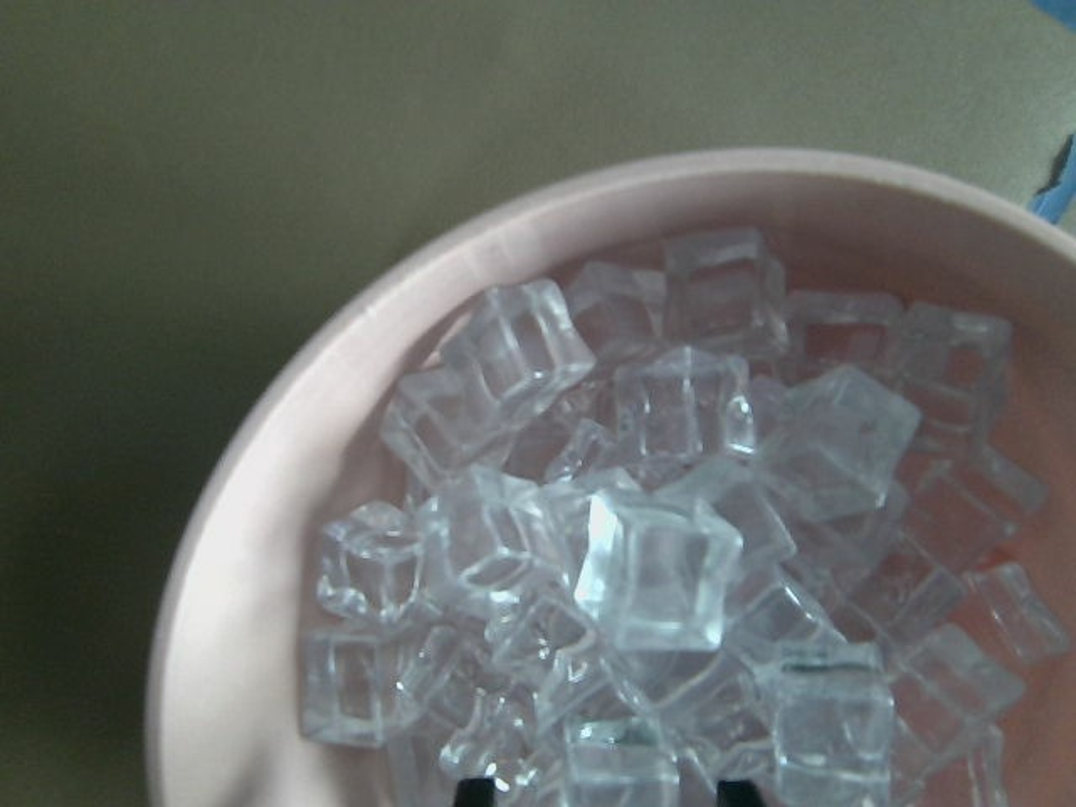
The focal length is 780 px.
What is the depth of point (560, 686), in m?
0.166
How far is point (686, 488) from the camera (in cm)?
16.3
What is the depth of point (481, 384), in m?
0.163
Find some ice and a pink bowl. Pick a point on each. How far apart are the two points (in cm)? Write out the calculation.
Ice: at (838, 441), depth ≈ 15.5 cm
Pink bowl: at (861, 222), depth ≈ 13.7 cm
Offset across the image ≈ 4.0 cm
Depth offset = 15.5 − 13.7 = 1.8 cm
Distance = √(offset across the image² + depth offset²) = √(4.0² + 1.8²) = 4.4 cm
